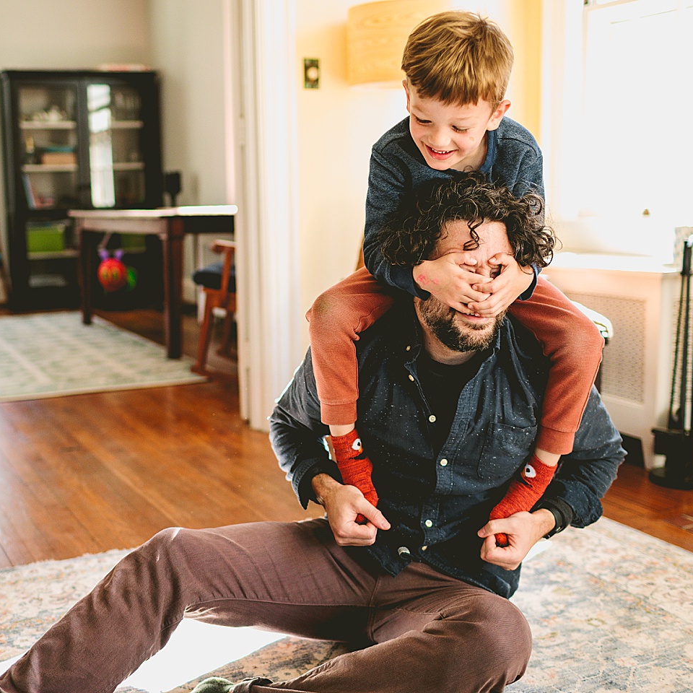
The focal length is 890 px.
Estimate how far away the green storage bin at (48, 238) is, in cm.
772.3
